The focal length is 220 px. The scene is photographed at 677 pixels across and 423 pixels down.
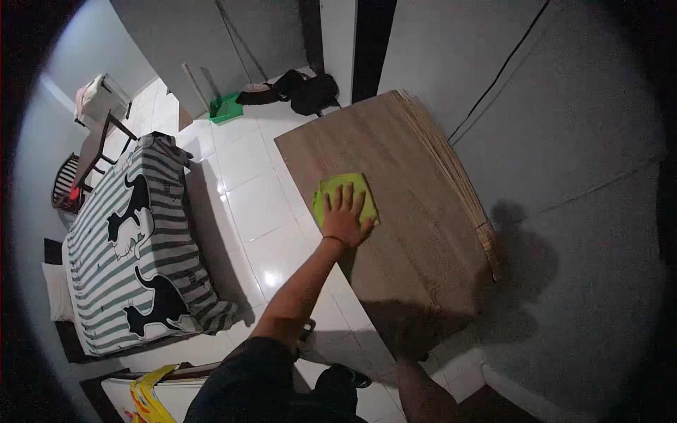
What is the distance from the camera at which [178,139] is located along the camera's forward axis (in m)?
1.58

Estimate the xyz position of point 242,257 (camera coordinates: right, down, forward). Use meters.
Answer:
(-0.654, 0.310, 1.294)

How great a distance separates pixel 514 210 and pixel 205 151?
211.7 cm

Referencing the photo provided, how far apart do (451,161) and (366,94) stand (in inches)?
29.32

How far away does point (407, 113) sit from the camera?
681 mm

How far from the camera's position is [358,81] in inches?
42.16

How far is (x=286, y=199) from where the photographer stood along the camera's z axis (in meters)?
1.43

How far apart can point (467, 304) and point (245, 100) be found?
2.07 meters

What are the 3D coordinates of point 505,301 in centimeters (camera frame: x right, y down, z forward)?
(55.3, 30.9, 53.3)

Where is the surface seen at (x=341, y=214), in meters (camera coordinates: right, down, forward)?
(-0.002, 0.009, 0.566)

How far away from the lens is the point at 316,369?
1.00 m

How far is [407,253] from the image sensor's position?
557mm

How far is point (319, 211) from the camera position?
1.890 ft

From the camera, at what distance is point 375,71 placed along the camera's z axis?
0.95 metres

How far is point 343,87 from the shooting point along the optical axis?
1.23m

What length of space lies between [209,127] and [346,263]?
1.91 meters
